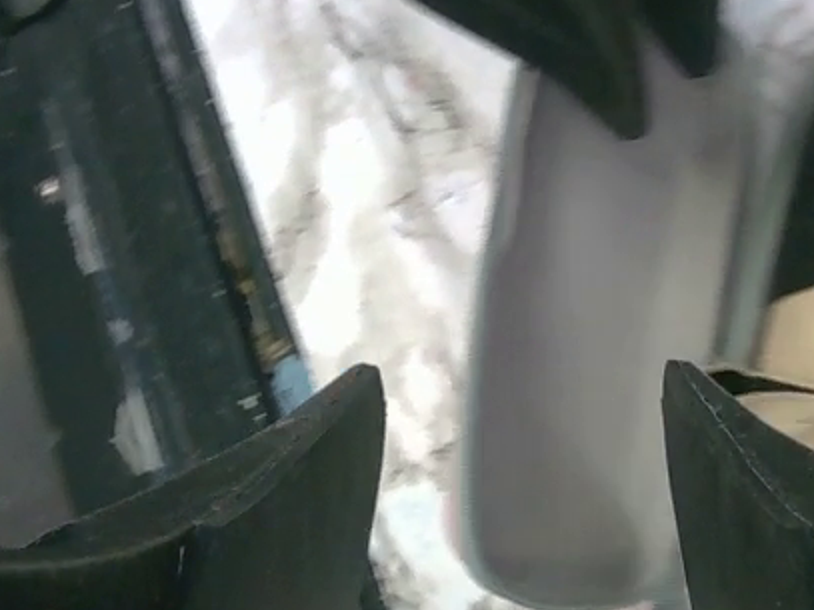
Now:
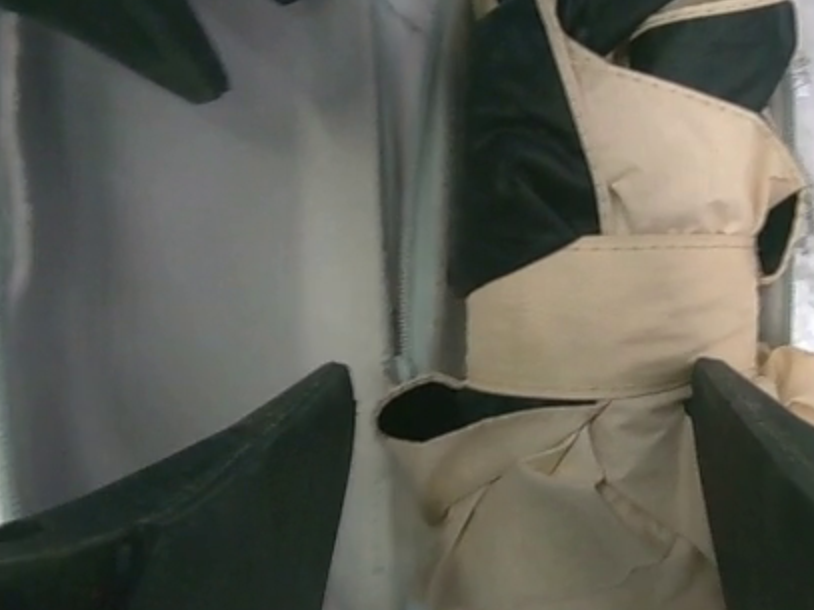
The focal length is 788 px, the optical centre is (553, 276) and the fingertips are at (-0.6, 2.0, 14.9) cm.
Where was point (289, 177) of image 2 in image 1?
[663, 204]
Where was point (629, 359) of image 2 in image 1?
out of view
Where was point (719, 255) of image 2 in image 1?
out of view
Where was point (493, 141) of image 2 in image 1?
[805, 194]
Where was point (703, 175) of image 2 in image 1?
out of view
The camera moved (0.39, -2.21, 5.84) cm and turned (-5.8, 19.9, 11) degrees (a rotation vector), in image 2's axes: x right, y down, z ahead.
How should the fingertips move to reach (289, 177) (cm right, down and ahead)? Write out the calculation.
In image 1: (663, 204)
Lens distortion: small
Corrected for the turn = (663, 204) rotated by (5.8, -19.9, -11) degrees = (363, 127)
Parallax in x = 363 - 289 = 74 px
Pixels from centre = 363 - 553 = -190 px
Depth = (focal length * move right - pixels from centre * move ahead) / parallax = (788 * 0.39 - (-190) * 5.84) / 74 = (307.32 - (-1109.6)) / 74 = 1416.92 / 74 = 19.1 cm
Right of the camera = (x - centre x) * depth / focal length = (289 - 553) * 19.1 / 788 = -6.4 cm
Down from the camera = (y - centre y) * depth / focal length = (177 - 276) * 19.1 / 788 = -2.4 cm
From the fingertips = (right, down, depth) - fingertips = (-6.4, -2.4, 19.1) - (-0.6, 2.0, 14.9) = (-5.8, -4.4, 4.2) cm
Between the fingers? no
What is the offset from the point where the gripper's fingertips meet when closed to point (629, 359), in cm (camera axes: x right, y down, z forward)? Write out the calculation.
In image 1: out of view, so can't triangulate
Depth ~ 14.4 cm
Right of the camera = (x - centre x) * depth / focal length = (629 - 553) * 14.4 / 788 = 1.4 cm
Down from the camera = (y - centre y) * depth / focal length = (359 - 276) * 14.4 / 788 = 1.5 cm
From the fingertips = (right, down, depth) - fingertips = (1.4, 1.5, 14.4) - (-0.6, 2.0, 14.9) = (2.0, -0.5, -0.5) cm
Between the fingers? yes
